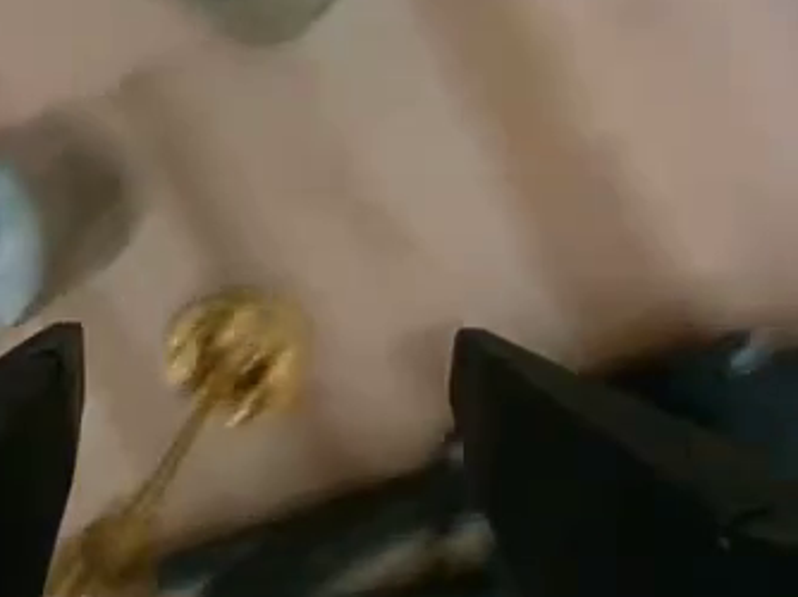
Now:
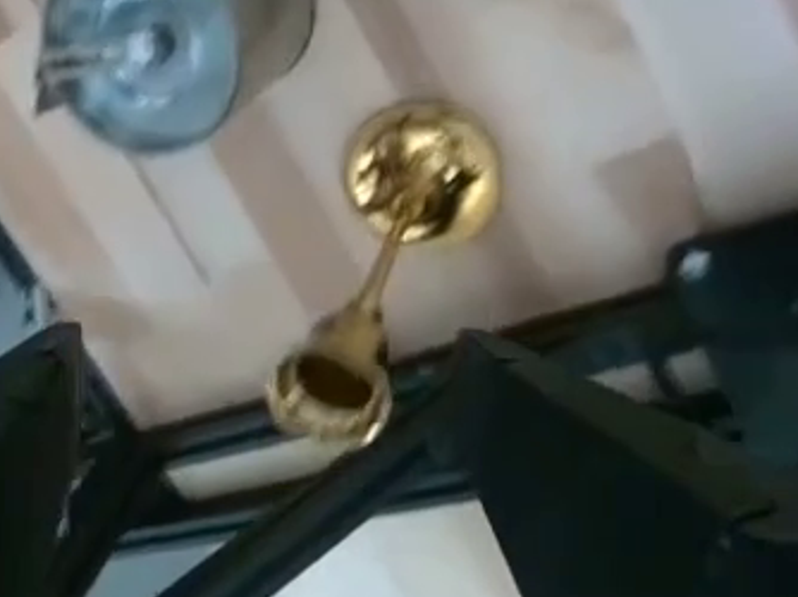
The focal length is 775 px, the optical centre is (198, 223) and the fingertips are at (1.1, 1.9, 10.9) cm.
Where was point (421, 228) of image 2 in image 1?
[231, 404]
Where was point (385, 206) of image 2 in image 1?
[200, 382]
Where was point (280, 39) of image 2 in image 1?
[106, 227]
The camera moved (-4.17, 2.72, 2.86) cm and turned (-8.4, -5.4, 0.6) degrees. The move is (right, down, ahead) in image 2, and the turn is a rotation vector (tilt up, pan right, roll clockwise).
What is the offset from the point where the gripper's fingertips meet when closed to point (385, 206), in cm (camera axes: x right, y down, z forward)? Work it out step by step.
Match in image 1: (200, 382)
Lens distortion: small
With the camera's turn undone = (200, 382) rotated by (8.4, 5.4, -0.6) degrees = (274, 266)
Disparity in x = 274 - 385 = -111 px
Pixels from centre = 274 - 198 = 76 px
Depth = (focal length * move right - pixels from centre * move ahead) / disparity = (775 * (-4.17) - 76 * 2.86) / (-111) = (-3231.75 - 217.36) / (-111) = -3449.11 / (-111) = 31.1 cm
Right of the camera = (x - centre x) * depth / focal length = (385 - 198) * 31.1 / 775 = 7.5 cm
Down from the camera = (y - centre y) * depth / focal length = (206 - 223) * 31.1 / 775 = -0.7 cm
From the fingertips = (right, down, depth) - fingertips = (7.5, -0.7, 31.1) - (1.1, 1.9, 10.9) = (6.4, -2.6, 20.2) cm
If I closed now, would that point be between the fingertips? no
